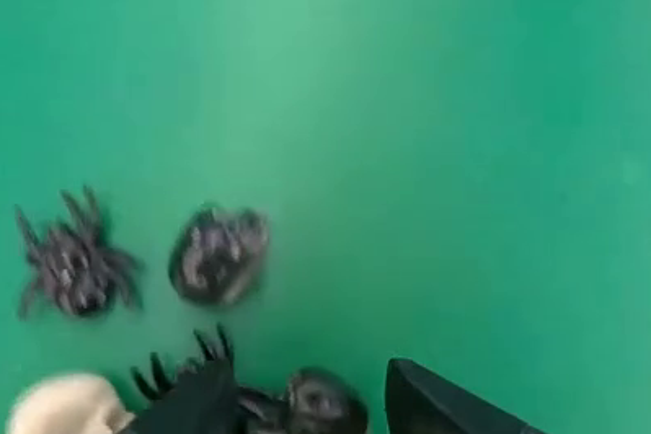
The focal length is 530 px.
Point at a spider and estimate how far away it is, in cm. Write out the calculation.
Pixel: (74, 263)
Edges: (78, 201), (80, 317)
Span in pixels = sqrt((80 - 78)^2 + (317 - 201)^2) = 116 px
Actual span: about 2.5 cm
Distance from the camera = focal length * actual span / span in pixels = 530 * 2.5 / 116 = 11.4 cm
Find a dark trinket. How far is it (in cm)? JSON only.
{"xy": [304, 415], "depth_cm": 10.3}
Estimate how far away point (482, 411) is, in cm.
7.9
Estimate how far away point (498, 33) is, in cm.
11.6
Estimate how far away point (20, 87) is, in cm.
11.7
